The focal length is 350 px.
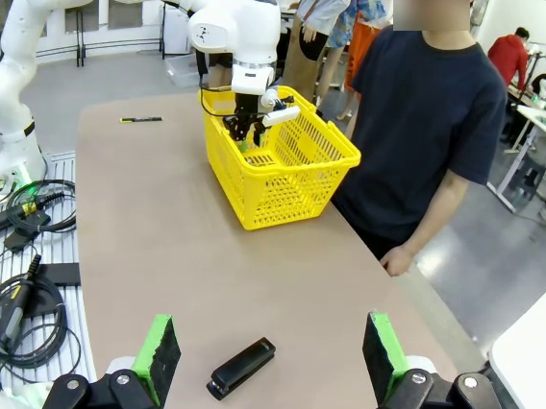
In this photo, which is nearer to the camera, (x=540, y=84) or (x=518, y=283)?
(x=518, y=283)

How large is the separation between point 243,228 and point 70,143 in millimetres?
2145

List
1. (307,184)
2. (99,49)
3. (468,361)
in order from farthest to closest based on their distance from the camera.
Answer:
(99,49)
(468,361)
(307,184)

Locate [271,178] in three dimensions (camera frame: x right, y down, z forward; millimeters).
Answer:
(-2, -46, 614)

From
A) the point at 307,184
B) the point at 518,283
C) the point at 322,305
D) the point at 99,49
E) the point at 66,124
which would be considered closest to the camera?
the point at 322,305

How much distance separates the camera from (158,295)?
582 millimetres

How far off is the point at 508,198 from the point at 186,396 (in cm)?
343.1

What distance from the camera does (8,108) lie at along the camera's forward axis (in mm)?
707

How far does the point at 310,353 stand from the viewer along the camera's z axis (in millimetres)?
550

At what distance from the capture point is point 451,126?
0.716 meters

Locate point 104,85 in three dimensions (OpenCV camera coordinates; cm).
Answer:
(-164.2, -117.3, 302.0)

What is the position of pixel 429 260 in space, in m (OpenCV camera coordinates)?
(1.021, 0.361, 2.113)

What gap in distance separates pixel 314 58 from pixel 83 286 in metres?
1.994

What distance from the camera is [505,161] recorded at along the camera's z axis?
3.546 meters

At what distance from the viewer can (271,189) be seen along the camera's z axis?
0.648 m

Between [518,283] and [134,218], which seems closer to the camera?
[134,218]

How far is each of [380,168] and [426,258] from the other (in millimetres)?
1508

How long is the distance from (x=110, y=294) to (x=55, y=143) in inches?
88.26

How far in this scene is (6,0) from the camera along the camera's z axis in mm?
2265

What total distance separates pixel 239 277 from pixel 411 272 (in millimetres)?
1668

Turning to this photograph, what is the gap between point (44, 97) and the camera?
2.730m

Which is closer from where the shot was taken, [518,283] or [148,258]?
[148,258]

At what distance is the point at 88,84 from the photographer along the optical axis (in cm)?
303.2
